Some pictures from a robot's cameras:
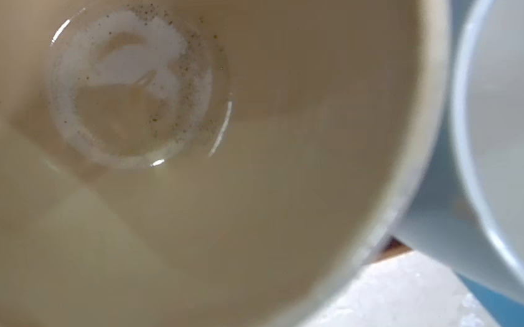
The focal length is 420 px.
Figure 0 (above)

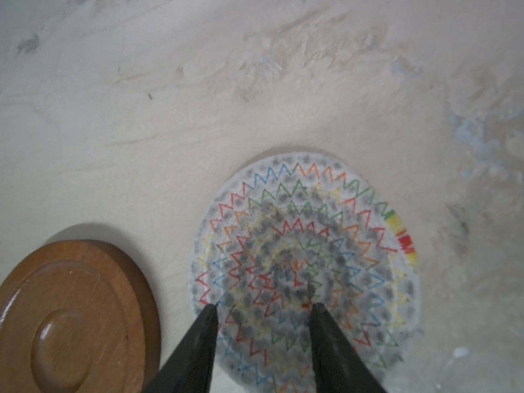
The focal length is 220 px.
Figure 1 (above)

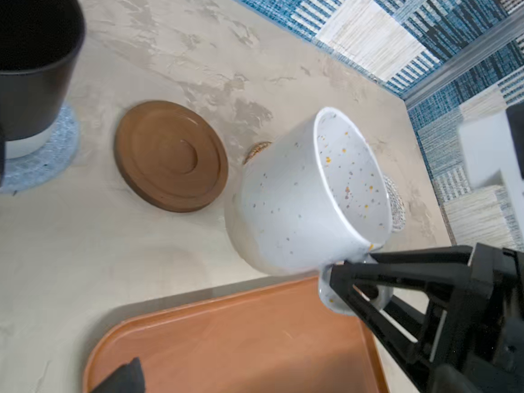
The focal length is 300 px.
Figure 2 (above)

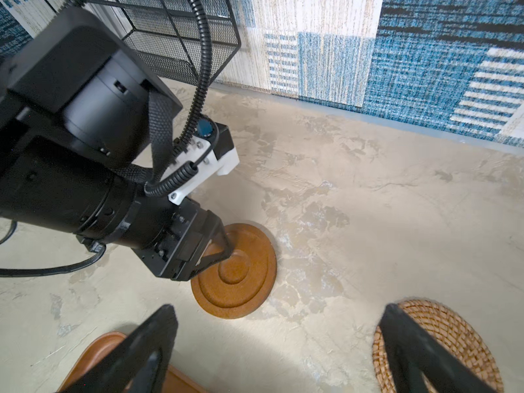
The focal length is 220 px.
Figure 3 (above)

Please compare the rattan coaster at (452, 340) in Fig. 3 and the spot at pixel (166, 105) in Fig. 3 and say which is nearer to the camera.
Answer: spot at pixel (166, 105) in Fig. 3
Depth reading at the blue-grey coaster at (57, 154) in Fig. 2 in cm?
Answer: 25.3
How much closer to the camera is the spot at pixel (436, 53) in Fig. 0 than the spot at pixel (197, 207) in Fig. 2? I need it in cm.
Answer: 24.0
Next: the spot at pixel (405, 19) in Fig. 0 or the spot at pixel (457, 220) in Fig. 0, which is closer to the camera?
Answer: spot at pixel (405, 19) in Fig. 0
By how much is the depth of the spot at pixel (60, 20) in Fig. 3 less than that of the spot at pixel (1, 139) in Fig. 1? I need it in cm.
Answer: 5.2
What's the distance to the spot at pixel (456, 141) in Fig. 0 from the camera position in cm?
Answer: 9.3
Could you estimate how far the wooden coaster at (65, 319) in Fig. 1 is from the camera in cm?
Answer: 12.4
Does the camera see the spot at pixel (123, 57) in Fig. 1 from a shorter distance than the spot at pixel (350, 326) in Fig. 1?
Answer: no
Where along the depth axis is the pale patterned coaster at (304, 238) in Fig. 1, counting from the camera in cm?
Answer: 10.5
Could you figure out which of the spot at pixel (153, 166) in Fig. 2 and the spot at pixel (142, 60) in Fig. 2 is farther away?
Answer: spot at pixel (142, 60) in Fig. 2
